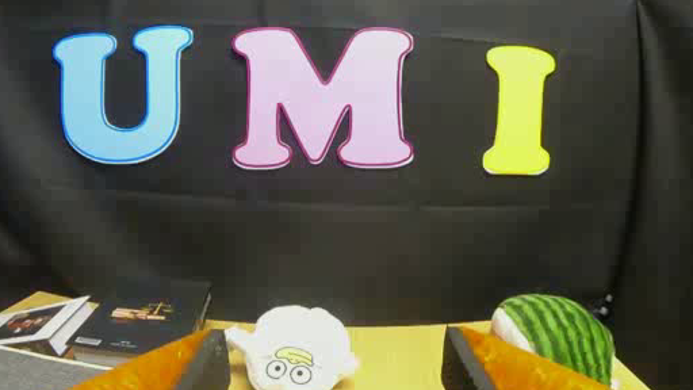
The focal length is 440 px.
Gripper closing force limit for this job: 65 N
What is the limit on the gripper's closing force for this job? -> The gripper's closing force is limited to 65 N.
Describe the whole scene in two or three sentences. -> A wooden table stands in front of a black cloth backdrop with large blue, pink and yellow letters on it. On the table are a dark book and some other flat printed items, a white plush toy with big round eyes, and a green striped object that looks like a watermelon toy. The two orange and black fingers of a gripper reach in from the bottom of the view.
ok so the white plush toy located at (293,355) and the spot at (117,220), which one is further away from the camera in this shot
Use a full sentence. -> Comparing the white plush toy located at (293,355) with the spot at (117,220), the object at greater depth is the spot at (117,220).
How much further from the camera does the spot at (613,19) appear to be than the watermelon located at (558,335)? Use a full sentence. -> Along the optical axis, the spot at (613,19) is offset behind the watermelon located at (558,335) by 370 mm.
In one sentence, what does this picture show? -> A gripper's view of a table with a white plush toy, a watermelon-like object and a dark book, in front of a black backdrop with colourful letters.
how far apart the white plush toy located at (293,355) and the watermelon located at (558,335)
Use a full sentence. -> Going straight from the white plush toy located at (293,355) to the watermelon located at (558,335) covers 355 mm.
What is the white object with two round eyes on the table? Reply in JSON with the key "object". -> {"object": "plush toy"}
